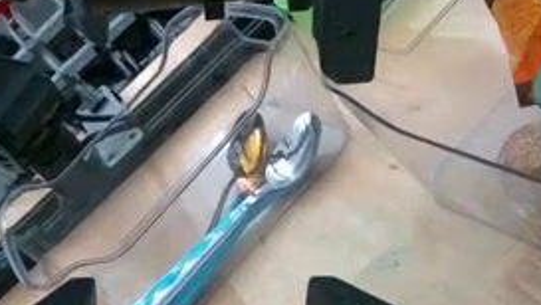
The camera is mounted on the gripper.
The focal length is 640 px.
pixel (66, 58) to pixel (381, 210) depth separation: 175.0 centimetres
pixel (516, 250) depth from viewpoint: 35.6 centimetres
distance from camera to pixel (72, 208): 64.0 centimetres
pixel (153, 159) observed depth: 64.3 centimetres
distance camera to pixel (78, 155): 63.7 centimetres
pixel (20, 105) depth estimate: 57.1 centimetres
